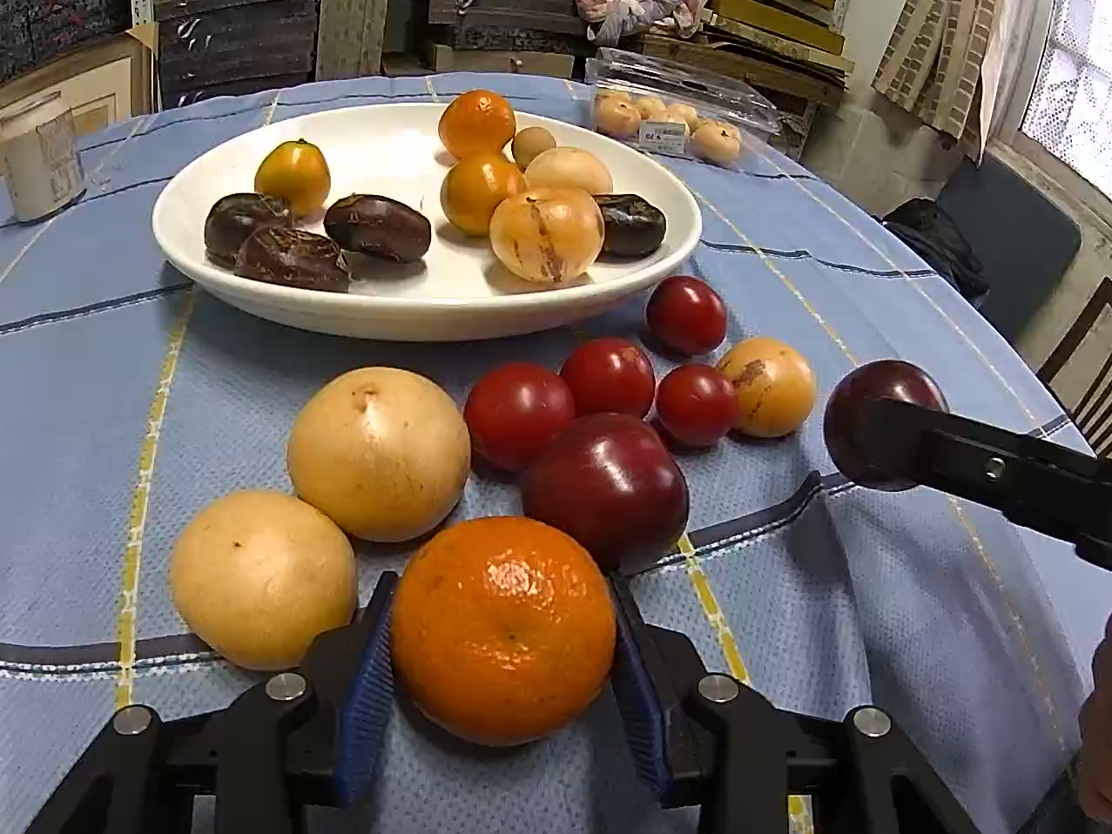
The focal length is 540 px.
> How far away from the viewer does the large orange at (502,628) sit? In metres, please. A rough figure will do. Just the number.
0.09
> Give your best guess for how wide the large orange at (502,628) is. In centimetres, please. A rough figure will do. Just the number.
4
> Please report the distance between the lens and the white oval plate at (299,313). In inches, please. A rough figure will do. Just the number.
6
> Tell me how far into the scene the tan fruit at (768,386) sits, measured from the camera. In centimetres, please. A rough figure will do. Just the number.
16
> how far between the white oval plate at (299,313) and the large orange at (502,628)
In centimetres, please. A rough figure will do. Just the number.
12
